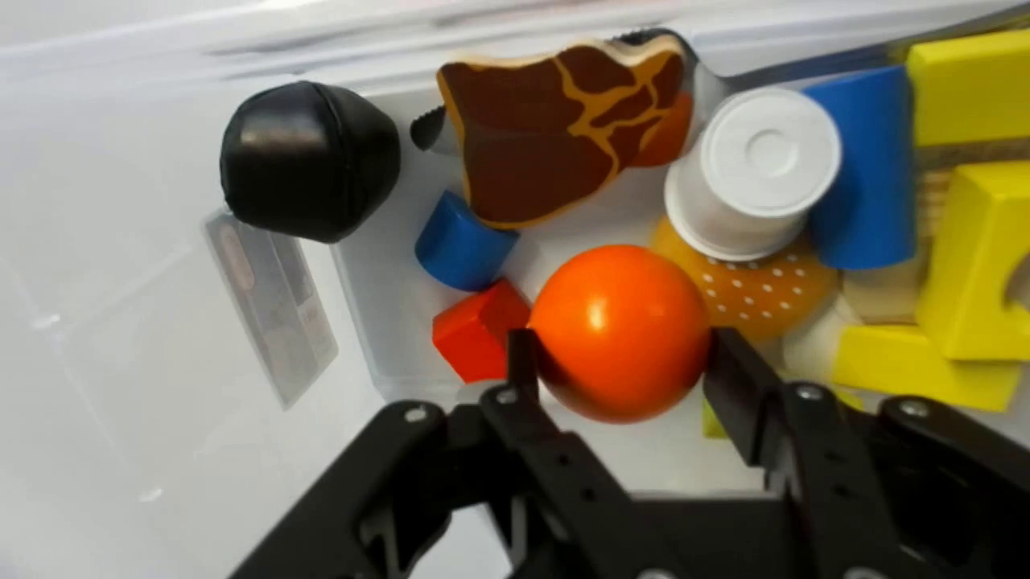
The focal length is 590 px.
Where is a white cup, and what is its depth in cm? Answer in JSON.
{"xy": [768, 153], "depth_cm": 16.4}
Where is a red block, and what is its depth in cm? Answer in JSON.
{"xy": [475, 334], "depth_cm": 23.4}
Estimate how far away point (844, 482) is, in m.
0.09
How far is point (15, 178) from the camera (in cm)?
28.2
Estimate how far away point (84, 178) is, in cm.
27.5
